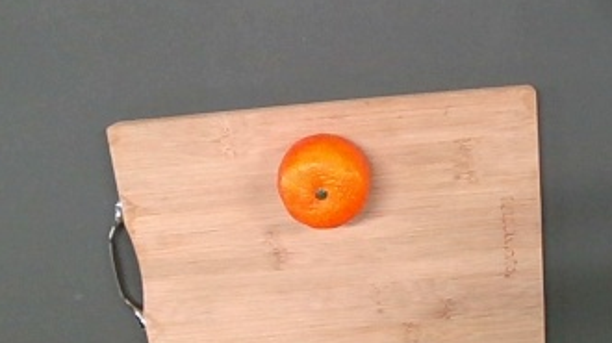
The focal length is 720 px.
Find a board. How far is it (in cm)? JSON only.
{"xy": [423, 288], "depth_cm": 58.9}
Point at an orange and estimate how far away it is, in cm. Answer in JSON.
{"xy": [323, 175], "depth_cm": 51.2}
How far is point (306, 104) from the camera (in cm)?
56.1
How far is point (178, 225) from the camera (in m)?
0.574
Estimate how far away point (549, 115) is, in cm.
56.3
